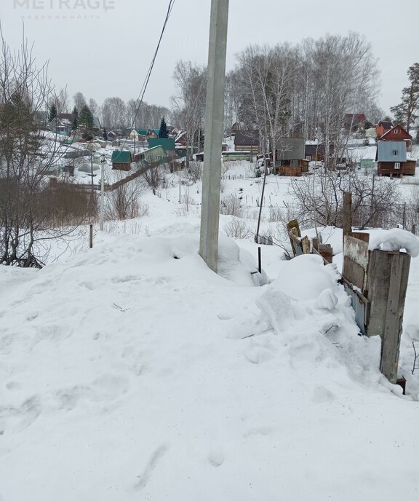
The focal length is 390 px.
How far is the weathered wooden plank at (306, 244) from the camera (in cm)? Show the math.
Edge pixels: (305, 236), (306, 254)
Physical size ≈ 29.3 cm
Size in the image = sqrt((306 - 305)^2 + (254 - 236)^2) = 18 px
Depth = focal length * physical size / size in the image = 390 * 29.3 / 18 = 634.8 cm
